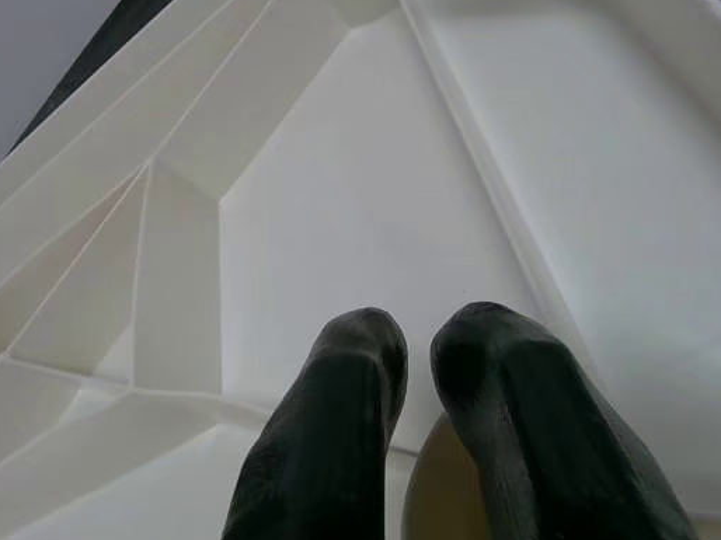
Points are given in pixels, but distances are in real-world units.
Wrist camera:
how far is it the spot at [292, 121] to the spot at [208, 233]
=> My estimate is 0.061 m.
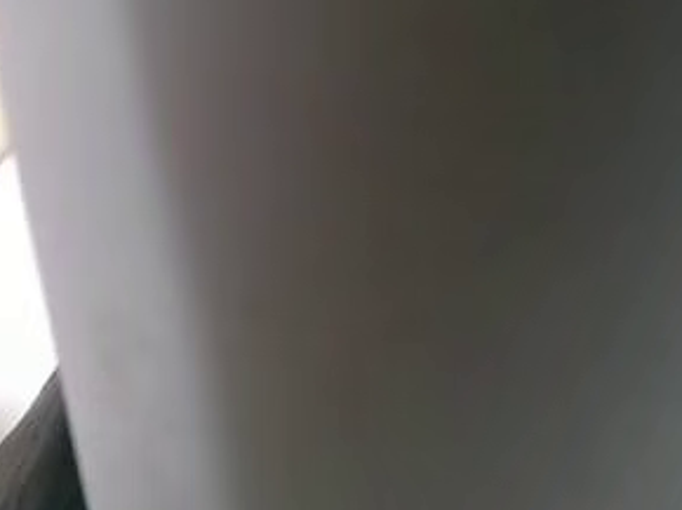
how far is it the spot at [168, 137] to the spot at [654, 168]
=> My estimate is 0.025 m.
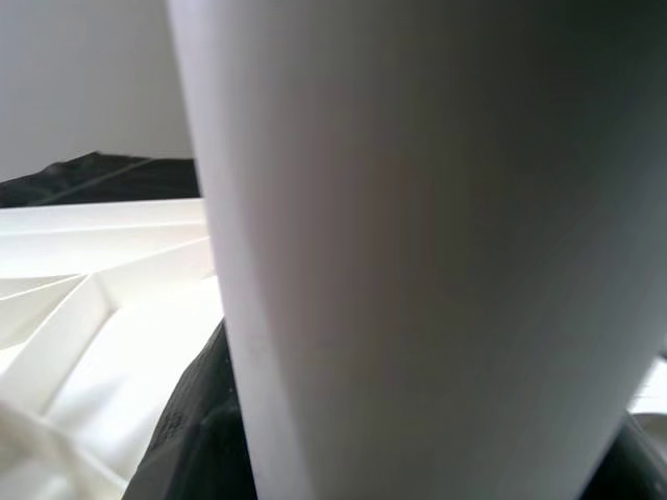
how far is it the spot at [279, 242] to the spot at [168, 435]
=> My estimate is 0.034 m.
